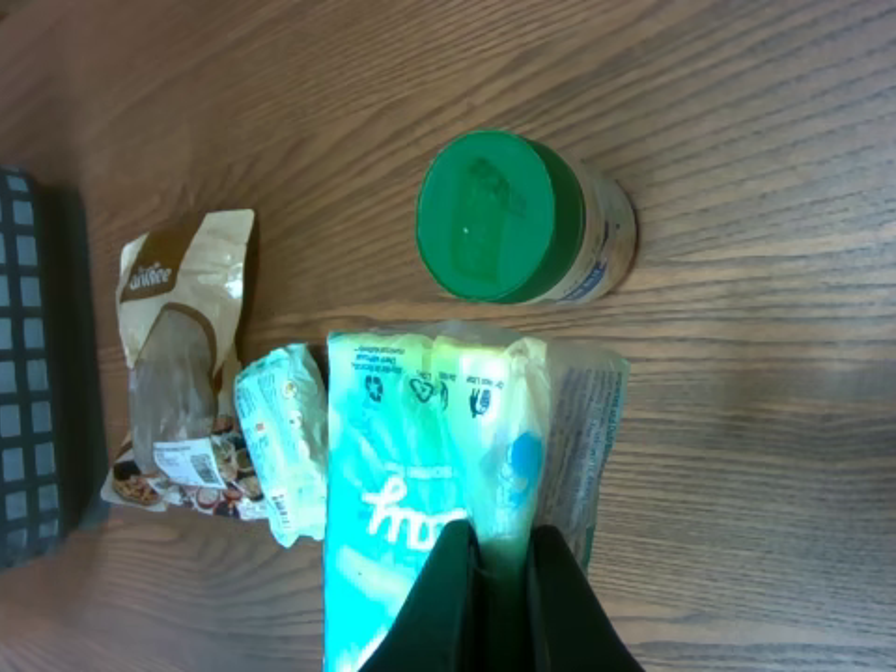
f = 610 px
Q1. Report the longest visible dimension of the green-lidded container seen at (x=529, y=234). Measure in cm.
A1. 9.6

Q2. Edge to edge, how wide is the green-lidded container seen at (x=529, y=234), in cm?
A2. 5.9

